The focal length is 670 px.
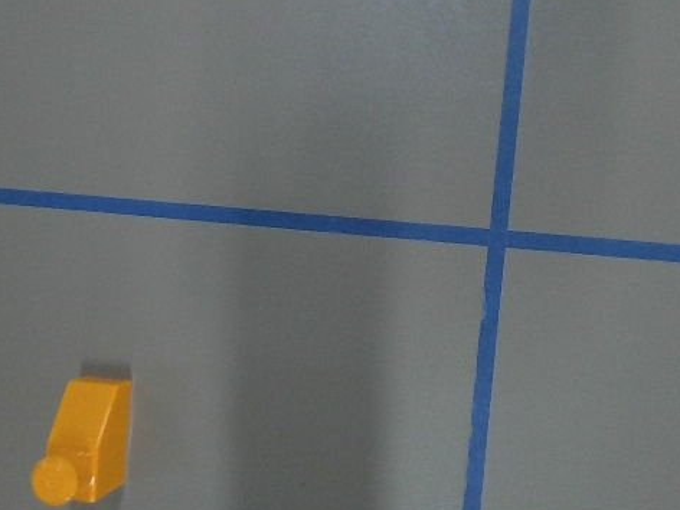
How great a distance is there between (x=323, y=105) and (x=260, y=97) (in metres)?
0.039

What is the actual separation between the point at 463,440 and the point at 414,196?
0.141 metres

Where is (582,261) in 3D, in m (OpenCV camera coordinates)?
(0.135, 0.004, 0.370)

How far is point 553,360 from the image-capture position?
0.371 m

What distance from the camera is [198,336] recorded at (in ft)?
1.308

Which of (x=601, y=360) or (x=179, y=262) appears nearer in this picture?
(x=601, y=360)

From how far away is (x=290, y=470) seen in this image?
0.389m

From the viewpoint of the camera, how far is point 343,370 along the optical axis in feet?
1.267

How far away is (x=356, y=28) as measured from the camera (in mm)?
391

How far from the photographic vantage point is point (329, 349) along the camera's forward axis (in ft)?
1.273

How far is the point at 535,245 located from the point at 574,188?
38 mm

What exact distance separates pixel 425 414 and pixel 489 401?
0.036 meters

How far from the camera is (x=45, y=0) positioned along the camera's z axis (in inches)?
16.48

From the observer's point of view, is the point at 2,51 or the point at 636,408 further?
the point at 2,51

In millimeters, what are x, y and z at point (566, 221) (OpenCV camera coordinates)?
(127, -19, 372)

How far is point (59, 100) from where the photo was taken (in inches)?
16.34

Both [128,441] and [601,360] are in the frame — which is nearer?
[601,360]

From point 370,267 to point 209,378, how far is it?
0.117 m

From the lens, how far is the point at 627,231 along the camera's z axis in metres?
0.368

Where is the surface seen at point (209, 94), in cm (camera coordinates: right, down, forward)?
(-7.8, -9.7, 40.2)

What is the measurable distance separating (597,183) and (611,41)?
0.080 meters
